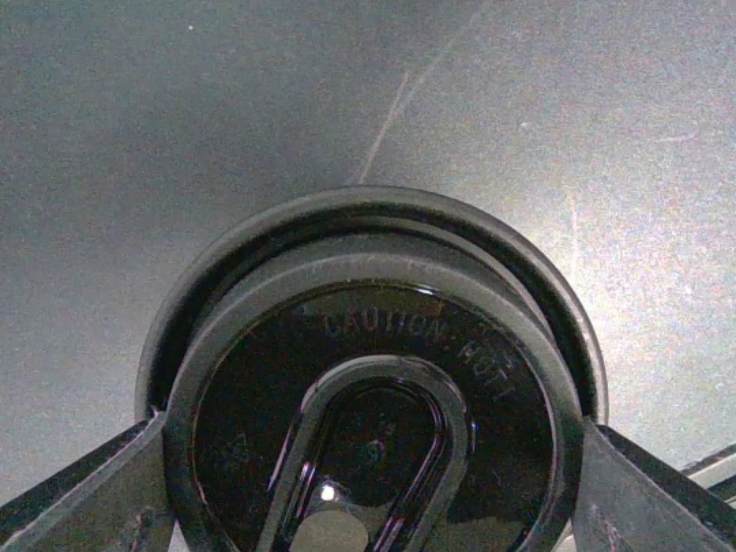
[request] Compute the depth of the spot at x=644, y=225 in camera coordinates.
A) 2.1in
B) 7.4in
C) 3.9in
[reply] B
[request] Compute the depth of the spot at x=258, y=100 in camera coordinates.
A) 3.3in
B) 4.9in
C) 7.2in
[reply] C
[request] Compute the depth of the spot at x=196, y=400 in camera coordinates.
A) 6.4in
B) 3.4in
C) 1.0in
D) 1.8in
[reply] B
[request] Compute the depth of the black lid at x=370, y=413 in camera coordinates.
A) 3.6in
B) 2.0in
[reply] A
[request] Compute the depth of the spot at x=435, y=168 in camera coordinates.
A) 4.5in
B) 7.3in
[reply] B
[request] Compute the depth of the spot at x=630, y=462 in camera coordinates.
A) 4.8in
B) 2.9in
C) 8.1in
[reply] B
